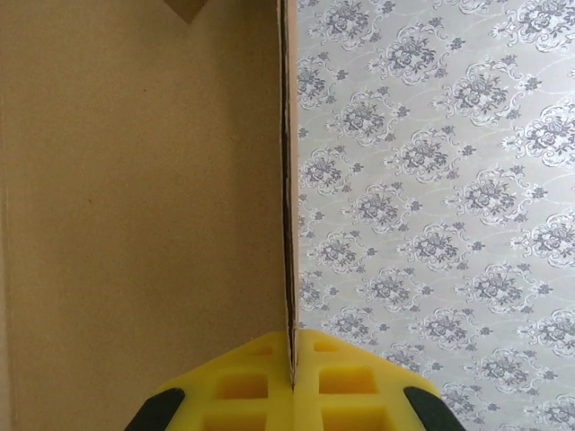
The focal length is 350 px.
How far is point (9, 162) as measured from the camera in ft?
0.44

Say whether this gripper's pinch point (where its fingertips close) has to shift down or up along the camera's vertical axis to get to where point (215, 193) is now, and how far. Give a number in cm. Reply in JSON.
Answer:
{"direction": "up", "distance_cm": 4.3}

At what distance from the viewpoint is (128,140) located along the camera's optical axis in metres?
0.13

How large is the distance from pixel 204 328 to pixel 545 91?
0.41 m

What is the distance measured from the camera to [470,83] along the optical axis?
15.00 inches

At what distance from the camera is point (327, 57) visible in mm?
432

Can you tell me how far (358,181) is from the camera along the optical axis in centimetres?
45.9

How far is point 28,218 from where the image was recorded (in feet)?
0.45

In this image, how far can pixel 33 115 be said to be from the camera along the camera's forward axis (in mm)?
131

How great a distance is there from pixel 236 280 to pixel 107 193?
58mm

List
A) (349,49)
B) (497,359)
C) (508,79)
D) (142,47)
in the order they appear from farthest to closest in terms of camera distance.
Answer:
(497,359)
(349,49)
(508,79)
(142,47)

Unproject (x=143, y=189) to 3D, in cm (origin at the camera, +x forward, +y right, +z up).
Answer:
(12.7, -5.3, 0.9)

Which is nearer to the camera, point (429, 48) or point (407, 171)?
point (429, 48)

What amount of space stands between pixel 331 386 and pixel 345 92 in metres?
0.41

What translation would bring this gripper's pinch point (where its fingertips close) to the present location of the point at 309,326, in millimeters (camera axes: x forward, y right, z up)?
(457, 32, -138)

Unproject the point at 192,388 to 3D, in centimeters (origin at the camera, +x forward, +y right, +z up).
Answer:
(6.5, -1.8, -3.2)

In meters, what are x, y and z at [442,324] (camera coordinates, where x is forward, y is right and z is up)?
(0.467, 0.206, -0.146)

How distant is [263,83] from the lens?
4.55 inches

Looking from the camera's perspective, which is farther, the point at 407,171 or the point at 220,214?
the point at 407,171

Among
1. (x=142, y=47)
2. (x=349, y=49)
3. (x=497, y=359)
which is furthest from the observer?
(x=497, y=359)

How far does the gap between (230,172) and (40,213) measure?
7.9 centimetres

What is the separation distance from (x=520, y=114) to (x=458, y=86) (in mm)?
70

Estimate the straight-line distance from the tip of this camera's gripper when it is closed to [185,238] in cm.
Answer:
5.8

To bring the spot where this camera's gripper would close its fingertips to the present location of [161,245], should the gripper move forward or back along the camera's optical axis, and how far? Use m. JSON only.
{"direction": "forward", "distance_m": 0.036}

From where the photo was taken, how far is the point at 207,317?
0.13 m

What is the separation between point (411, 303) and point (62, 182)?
447mm
